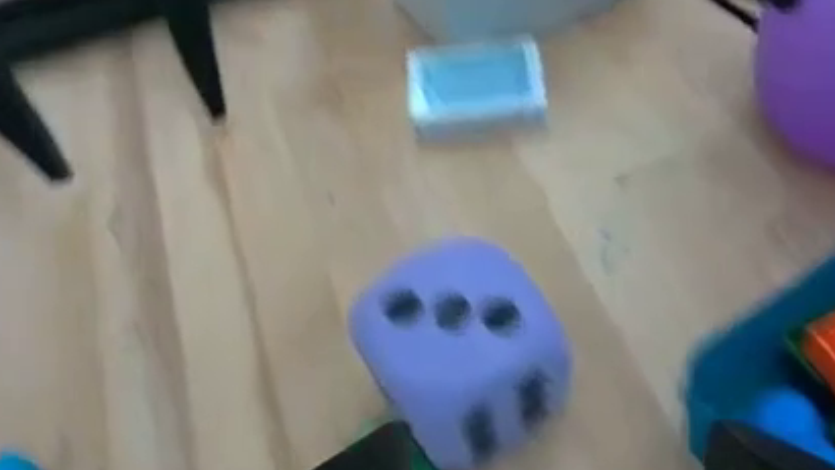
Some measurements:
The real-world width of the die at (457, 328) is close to 7.9 cm.
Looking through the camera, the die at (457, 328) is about 28.0 cm away.
